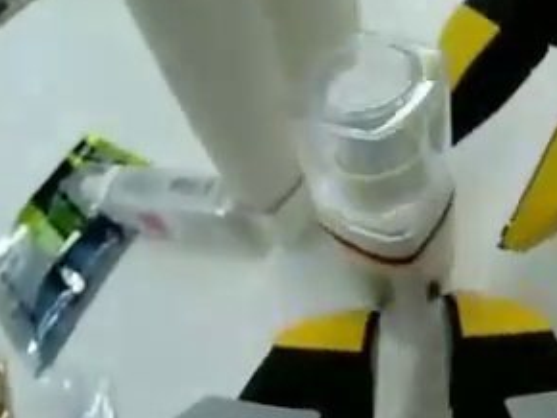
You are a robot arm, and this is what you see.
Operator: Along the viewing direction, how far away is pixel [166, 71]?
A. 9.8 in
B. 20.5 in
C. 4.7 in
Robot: C
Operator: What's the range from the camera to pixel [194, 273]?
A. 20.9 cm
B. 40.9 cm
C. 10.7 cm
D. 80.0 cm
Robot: A
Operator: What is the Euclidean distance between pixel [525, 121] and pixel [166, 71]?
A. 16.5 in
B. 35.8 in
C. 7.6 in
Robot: C
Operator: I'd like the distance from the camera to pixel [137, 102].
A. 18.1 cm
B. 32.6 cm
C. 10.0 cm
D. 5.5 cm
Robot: B
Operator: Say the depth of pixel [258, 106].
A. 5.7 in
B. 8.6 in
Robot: A
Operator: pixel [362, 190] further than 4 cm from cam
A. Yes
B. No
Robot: A
